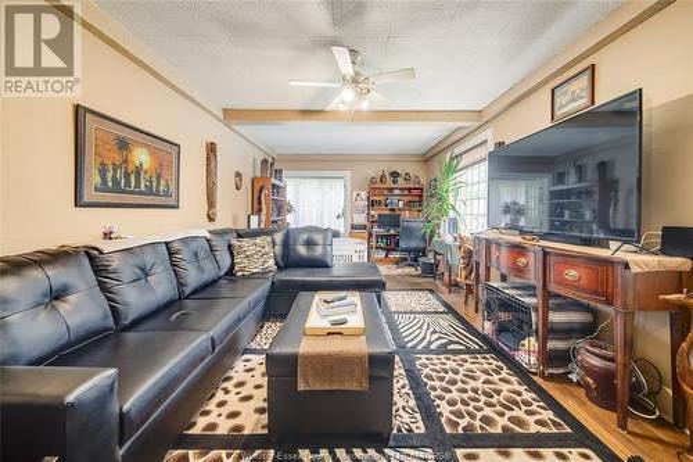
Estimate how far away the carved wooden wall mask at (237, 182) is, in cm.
454.7
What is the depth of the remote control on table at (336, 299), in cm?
210.4
